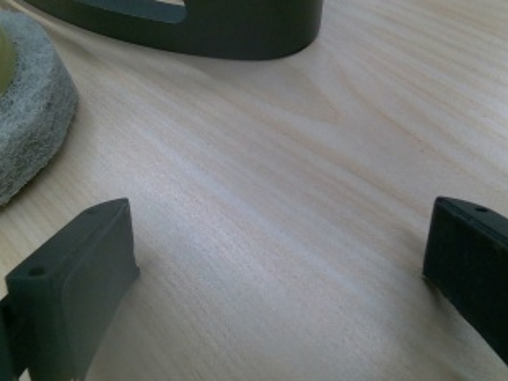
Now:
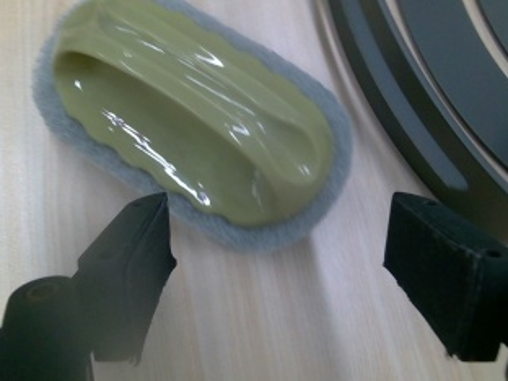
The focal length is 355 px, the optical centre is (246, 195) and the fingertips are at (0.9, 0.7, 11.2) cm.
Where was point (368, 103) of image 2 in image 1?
[74, 25]
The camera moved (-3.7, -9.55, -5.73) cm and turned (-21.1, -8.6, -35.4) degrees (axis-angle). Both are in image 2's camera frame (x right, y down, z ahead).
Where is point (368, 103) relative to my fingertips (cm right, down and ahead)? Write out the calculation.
In image 1: (74, 25)
Lens distortion: small
With the camera's turn undone = (74, 25) rotated by (21.1, 8.6, 35.4) degrees = (299, -246)
Disparity in y = -246 - 103 = -349 px
Pixels from centre = -246 - 195 = -441 px
Depth = (focal length * move down - pixels from centre * move ahead) / disparity = (355 * (-9.55) - (-441) * (-5.73)) / (-349) = (-3390.25 - 2526.93) / (-349) = -5917.18 / (-349) = 17.0 cm
Right of the camera = (x - centre x) * depth / focal length = (368 - 246) * 17.0 / 355 = 5.8 cm
Down from the camera = (y - centre y) * depth / focal length = (103 - 195) * 17.0 / 355 = -4.4 cm
Offset = (right, down, depth) - fingertips = (5.8, -4.4, 17.0) - (0.9, 0.7, 11.2) = (4.9, -5.1, 5.8) cm
Would closing now pinch that exact spot? no
